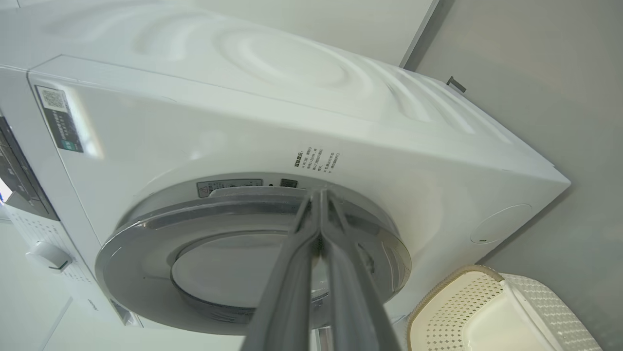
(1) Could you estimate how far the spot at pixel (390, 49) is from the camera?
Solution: Seen from the camera, the spot at pixel (390, 49) lies at a depth of 65.4 cm.
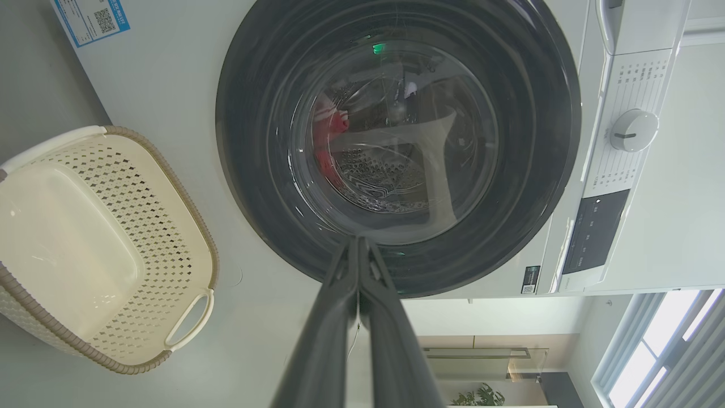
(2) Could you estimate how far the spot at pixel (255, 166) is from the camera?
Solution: Seen from the camera, the spot at pixel (255, 166) lies at a depth of 36.7 cm.
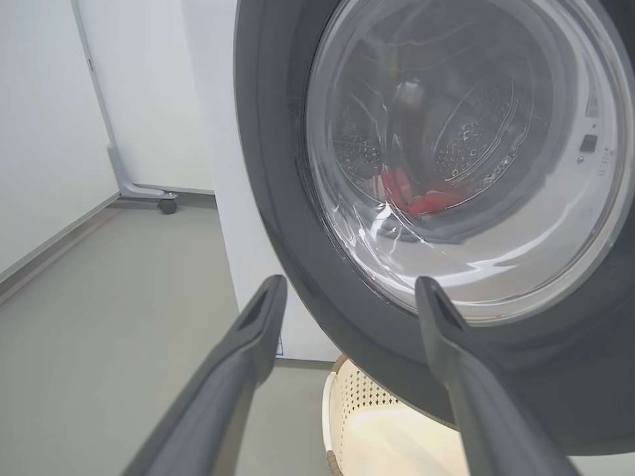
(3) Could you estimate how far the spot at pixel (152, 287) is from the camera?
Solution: Seen from the camera, the spot at pixel (152, 287) lies at a depth of 82.8 cm.
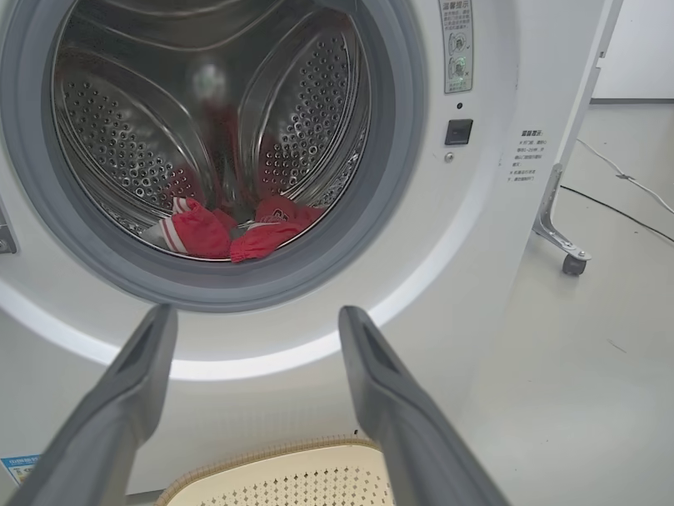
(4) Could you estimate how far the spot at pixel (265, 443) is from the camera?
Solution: Seen from the camera, the spot at pixel (265, 443) lies at a depth of 47.1 cm.
